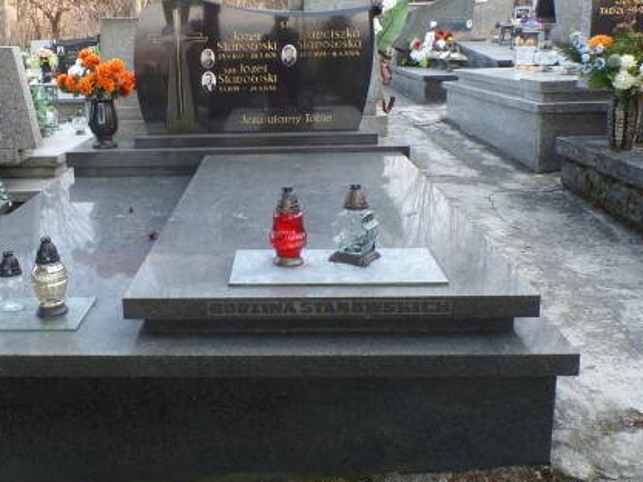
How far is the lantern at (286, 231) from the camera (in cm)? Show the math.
Edge pixels: (288, 186), (288, 266)
True size ≈ 25.0 cm
Size in pixels = 266 − 186 = 80 px
Focal length ≈ 660 px
Distance = focal length × true size / size in pixels = 660 × 25.0 / 80 = 206.2 cm
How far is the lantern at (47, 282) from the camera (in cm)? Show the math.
Edge pixels: (49, 236), (49, 318)
True size ≈ 24.3 cm
Size in pixels = 318 − 236 = 82 px
Distance = focal length × true size / size in pixels = 660 × 24.3 / 82 = 195.6 cm
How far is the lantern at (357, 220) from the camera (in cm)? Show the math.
Edge pixels: (360, 184), (350, 265)
True size ≈ 24.2 cm
Size in pixels = √((360 − 350)² + (265 − 184)²) = 82 px
Distance = focal length × true size / size in pixels = 660 × 24.2 / 82 = 194.8 cm
